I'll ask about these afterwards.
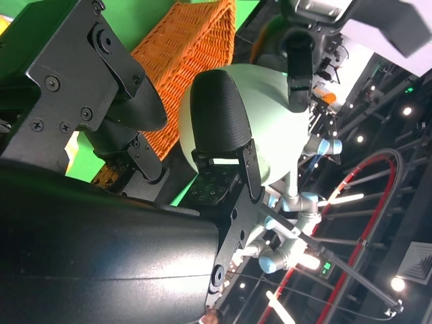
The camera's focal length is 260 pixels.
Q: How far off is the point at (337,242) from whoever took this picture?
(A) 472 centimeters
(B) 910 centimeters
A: (A)
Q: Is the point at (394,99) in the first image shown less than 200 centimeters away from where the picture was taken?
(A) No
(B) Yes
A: (A)
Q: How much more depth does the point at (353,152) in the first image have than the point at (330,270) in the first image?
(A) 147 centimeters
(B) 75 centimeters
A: (A)
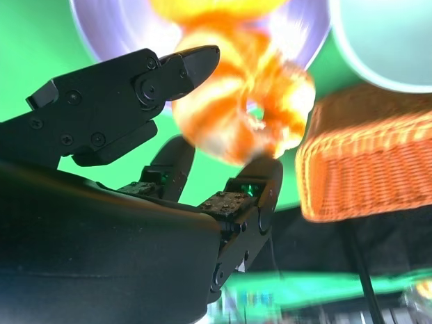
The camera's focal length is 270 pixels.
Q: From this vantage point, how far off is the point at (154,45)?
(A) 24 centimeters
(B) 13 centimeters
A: (A)
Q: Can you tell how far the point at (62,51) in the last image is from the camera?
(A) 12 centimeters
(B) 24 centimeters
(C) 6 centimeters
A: (B)
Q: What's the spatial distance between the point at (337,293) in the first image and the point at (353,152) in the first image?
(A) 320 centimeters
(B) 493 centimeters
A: (A)
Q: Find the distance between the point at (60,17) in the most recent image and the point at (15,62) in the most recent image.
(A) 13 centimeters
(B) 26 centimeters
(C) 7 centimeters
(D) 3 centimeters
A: (C)
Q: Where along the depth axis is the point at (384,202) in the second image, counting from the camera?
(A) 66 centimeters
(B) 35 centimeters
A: (B)
